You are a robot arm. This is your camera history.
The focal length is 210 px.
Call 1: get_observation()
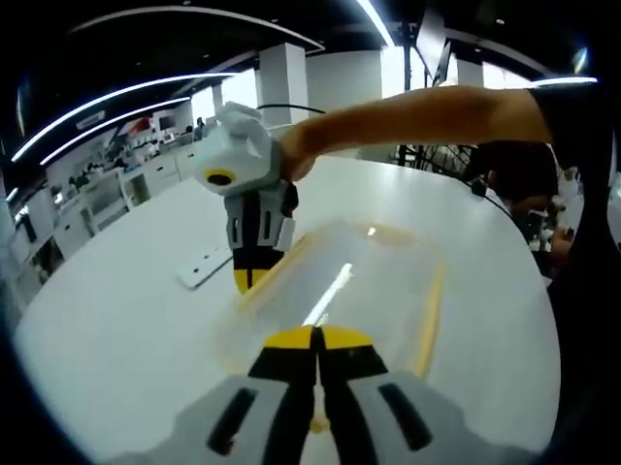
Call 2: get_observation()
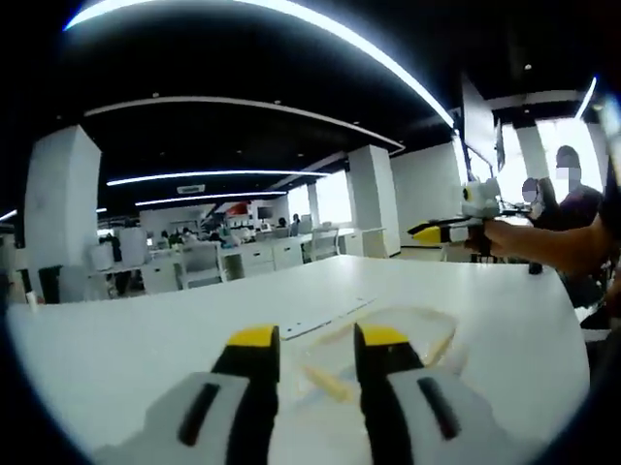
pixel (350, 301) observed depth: 546 millimeters.
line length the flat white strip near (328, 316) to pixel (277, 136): 3860 millimeters.
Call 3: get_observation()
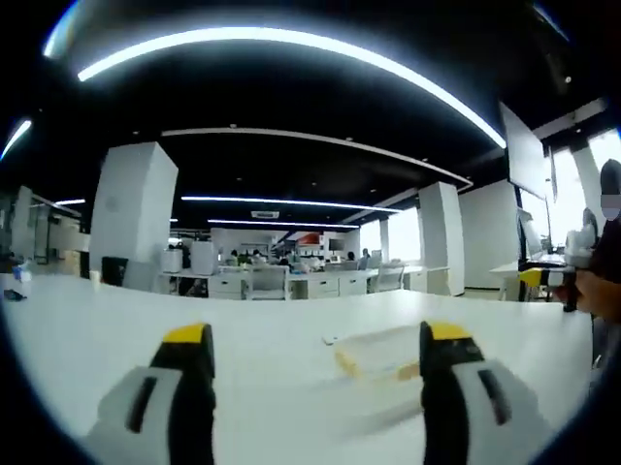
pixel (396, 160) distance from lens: 3530 millimeters.
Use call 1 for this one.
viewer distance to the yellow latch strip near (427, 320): 200 millimeters.
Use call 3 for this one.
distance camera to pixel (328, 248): 5386 millimeters.
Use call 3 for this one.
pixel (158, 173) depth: 2384 millimeters.
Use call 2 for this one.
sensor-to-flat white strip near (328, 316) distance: 471 millimeters.
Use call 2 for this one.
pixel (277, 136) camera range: 3638 millimeters.
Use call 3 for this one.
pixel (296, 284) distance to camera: 2873 millimeters.
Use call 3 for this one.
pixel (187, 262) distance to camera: 2381 millimeters.
